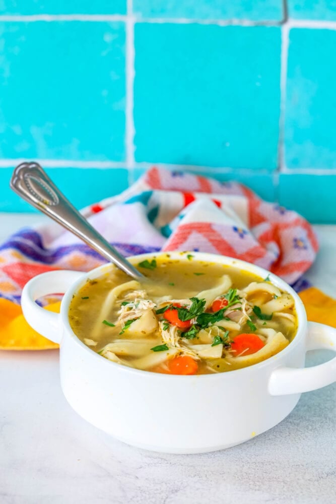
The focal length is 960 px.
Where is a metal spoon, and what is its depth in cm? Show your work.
Position in the image: (63, 212)
Opposite edges: (15, 169), (145, 279)
Apparent size = √((145 − 15)² + (279 − 169)²) = 170 px
True size ≈ 10.0 cm
Distance = focal length × true size / apparent size = 960 × 10.0 / 170 = 56.5 cm
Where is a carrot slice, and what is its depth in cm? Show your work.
Position in the image: (247, 344)
Opposite edges: (231, 347), (263, 341)
Apparent size = √((263 − 231)² + (347 − 341)²) = 33 px
True size ≈ 1.6 cm
Distance = focal length × true size / apparent size = 960 × 1.6 / 33 = 46.5 cm
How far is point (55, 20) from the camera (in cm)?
69.3
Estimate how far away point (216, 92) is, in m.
0.710
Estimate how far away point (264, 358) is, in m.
0.449
